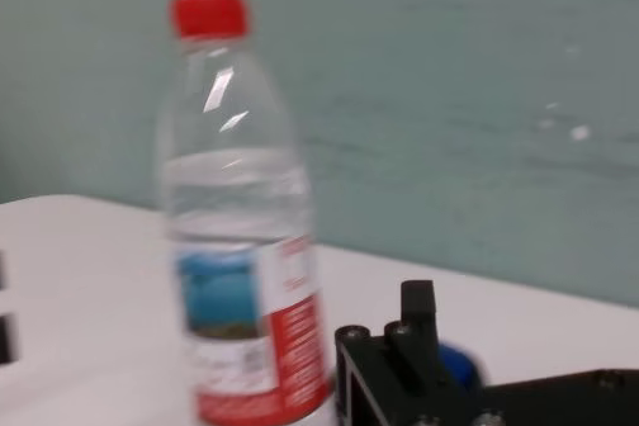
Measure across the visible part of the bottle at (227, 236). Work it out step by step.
Physical size ≈ 5.8 cm
Edges: (172, 242), (309, 228)
Apparent size = √((309 - 172)² + (242 - 228)²) = 138 px
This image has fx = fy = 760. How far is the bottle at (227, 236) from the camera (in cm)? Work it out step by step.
Depth = focal length × physical size / apparent size = 760 × 5.8 / 138 = 31.9 cm
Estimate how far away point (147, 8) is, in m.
0.813
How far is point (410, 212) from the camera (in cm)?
65.1
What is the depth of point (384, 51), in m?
0.628
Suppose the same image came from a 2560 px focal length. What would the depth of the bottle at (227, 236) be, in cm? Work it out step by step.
Depth = focal length × physical size / apparent size = 2560 × 5.8 / 138 = 107.6 cm
